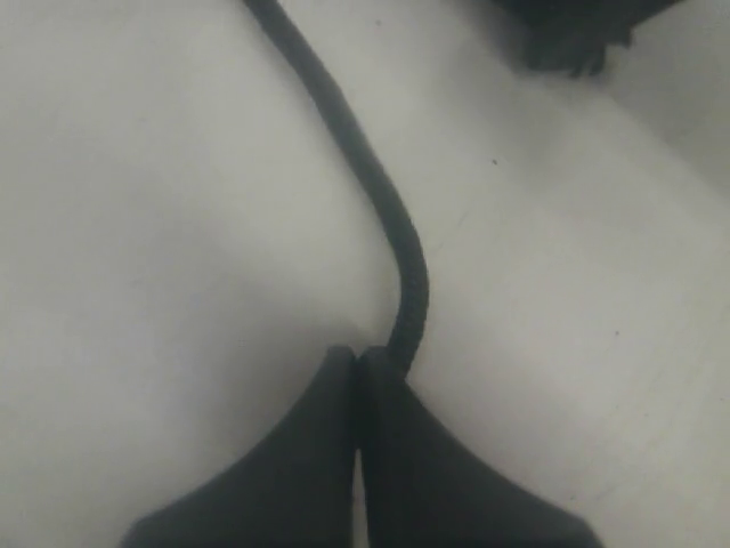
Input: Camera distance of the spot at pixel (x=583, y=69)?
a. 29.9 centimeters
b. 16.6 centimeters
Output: b. 16.6 centimeters
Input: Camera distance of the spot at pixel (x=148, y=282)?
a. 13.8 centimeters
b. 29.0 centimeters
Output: a. 13.8 centimeters
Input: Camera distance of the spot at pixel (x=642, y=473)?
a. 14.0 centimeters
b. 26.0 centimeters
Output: a. 14.0 centimeters
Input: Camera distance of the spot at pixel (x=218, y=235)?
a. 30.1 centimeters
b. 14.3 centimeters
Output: b. 14.3 centimeters
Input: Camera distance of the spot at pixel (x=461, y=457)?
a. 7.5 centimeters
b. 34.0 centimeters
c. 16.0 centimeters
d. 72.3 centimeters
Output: a. 7.5 centimeters
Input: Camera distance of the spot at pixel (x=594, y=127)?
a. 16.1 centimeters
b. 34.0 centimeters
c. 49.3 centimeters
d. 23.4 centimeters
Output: a. 16.1 centimeters
